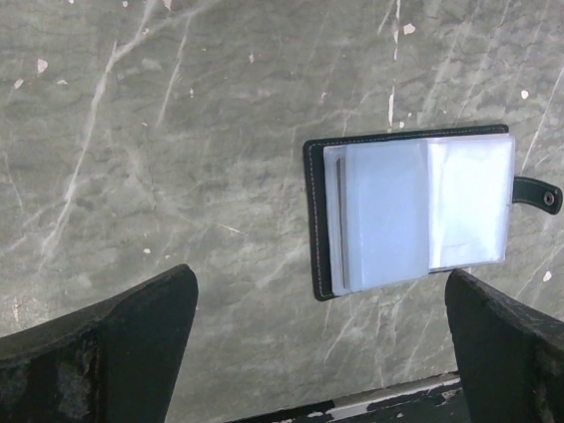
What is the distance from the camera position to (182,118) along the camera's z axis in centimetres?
24.1

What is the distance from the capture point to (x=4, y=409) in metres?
0.068

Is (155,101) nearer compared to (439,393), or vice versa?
(155,101)

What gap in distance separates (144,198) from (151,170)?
1.6cm

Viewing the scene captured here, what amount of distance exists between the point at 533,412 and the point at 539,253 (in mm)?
318

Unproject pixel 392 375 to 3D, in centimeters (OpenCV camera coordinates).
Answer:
(8.4, 12.5, 31.7)

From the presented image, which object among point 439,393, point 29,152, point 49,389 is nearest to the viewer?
point 49,389

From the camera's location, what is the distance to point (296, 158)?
26.4 centimetres

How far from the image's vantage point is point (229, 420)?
0.927 feet

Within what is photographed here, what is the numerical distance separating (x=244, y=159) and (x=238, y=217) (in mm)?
35

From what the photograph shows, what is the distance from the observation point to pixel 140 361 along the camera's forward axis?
0.364ft

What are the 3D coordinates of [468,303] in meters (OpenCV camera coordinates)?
(0.053, 0.026, 0.115)

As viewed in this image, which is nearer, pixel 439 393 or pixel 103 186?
pixel 103 186

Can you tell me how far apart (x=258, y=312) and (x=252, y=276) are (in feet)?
0.080

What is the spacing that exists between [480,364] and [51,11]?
0.234 m

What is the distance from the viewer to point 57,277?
23.7 centimetres

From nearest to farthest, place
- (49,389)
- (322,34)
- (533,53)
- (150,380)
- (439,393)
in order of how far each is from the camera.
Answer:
(49,389) → (150,380) → (322,34) → (533,53) → (439,393)

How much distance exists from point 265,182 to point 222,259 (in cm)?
5.3

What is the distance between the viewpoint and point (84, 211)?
235 mm

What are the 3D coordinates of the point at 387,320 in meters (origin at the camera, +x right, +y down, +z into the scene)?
(0.077, 0.080, 0.307)

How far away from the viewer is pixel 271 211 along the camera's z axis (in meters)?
0.265

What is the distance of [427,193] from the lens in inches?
11.11

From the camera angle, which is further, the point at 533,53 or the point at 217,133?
the point at 533,53
